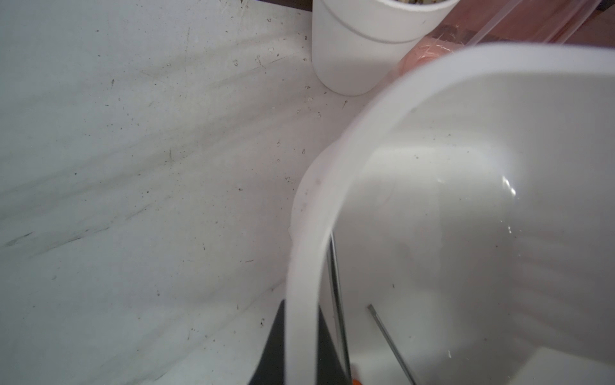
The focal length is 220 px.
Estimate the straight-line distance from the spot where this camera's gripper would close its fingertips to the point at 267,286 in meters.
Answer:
0.07

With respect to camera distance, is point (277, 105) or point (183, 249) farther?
point (277, 105)

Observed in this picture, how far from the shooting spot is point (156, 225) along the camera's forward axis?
157 millimetres

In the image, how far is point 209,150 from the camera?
6.80 inches

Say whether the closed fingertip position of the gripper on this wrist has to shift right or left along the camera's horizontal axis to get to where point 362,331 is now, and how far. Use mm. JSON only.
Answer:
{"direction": "right", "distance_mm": 35}

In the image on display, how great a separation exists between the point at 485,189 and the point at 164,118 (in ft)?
0.74

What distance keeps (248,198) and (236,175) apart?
0.065 ft

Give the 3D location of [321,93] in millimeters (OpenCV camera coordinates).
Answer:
(16, -81, 196)

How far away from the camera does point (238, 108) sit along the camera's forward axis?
0.18 metres

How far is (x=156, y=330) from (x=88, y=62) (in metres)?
0.20

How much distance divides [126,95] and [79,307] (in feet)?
0.48

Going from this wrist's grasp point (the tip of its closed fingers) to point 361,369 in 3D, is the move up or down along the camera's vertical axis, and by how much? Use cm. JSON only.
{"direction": "down", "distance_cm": 5.1}

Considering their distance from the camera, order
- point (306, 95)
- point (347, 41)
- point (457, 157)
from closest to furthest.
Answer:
point (457, 157)
point (347, 41)
point (306, 95)

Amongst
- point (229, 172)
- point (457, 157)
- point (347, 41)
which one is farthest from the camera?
point (229, 172)

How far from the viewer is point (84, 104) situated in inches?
6.63

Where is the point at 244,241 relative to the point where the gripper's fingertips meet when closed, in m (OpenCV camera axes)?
(-0.045, -0.014, 0.067)

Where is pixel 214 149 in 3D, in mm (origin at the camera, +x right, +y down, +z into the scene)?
(-72, -30, 174)

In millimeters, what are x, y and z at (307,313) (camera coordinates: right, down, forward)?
(1, 32, 59)

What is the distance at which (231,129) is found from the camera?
0.586 ft

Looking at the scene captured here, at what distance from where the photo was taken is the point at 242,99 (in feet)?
0.61

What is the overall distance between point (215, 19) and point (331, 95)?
0.12m

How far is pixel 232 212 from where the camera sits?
0.542 ft

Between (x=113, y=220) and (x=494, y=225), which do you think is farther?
(x=113, y=220)

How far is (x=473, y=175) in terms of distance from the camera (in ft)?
0.38

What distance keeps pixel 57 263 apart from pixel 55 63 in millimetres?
149

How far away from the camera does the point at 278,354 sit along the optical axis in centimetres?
6.7

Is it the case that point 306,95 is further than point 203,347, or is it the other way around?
point 306,95
